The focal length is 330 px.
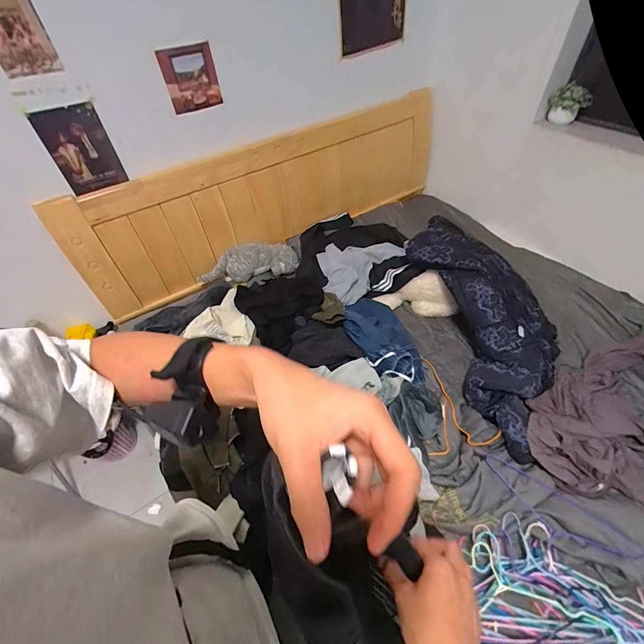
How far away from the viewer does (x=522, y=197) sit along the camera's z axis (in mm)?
1788

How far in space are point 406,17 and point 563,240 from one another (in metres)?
1.378

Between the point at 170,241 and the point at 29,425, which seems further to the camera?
the point at 170,241

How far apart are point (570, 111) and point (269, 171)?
48.28 inches

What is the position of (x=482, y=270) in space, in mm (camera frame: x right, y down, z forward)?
(561, -180, 1141)

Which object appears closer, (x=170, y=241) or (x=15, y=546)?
(x=15, y=546)

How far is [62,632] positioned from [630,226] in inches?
92.49

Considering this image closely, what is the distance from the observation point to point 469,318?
3.766 ft

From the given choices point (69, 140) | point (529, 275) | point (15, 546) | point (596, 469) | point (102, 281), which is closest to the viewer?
point (15, 546)

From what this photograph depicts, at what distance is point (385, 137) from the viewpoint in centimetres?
158.4

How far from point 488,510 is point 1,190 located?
174.2 centimetres

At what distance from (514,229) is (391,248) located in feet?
3.081

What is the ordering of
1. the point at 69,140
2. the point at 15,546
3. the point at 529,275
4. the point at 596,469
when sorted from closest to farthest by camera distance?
the point at 15,546
the point at 596,469
the point at 69,140
the point at 529,275

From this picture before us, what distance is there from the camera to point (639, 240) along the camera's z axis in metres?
1.661

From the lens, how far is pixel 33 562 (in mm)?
225

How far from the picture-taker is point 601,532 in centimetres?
81.2

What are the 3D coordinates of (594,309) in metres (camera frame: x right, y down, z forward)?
(1.186, -0.054, 1.426)

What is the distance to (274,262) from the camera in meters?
1.486

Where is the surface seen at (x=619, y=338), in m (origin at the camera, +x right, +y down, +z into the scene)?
(1.194, 0.067, 1.311)

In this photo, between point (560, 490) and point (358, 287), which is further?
point (358, 287)

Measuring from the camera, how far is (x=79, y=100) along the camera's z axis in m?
1.027

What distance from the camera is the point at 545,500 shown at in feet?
2.819

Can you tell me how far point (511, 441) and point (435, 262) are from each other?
0.663 metres
